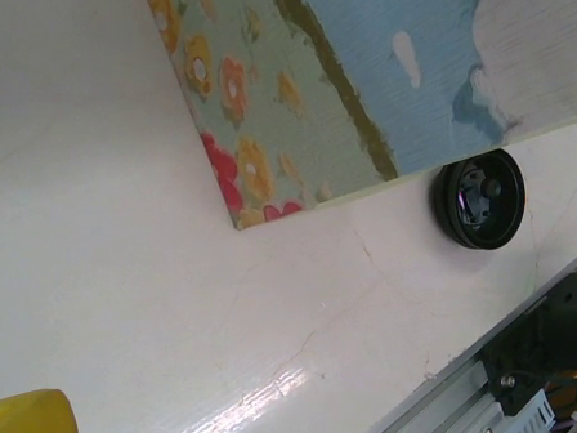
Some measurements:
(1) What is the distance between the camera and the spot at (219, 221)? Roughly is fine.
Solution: I'd estimate 13 inches.
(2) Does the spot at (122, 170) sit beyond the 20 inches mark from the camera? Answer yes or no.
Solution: no
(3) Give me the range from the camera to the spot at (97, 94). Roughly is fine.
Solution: The camera is 12 inches from the spot at (97, 94).
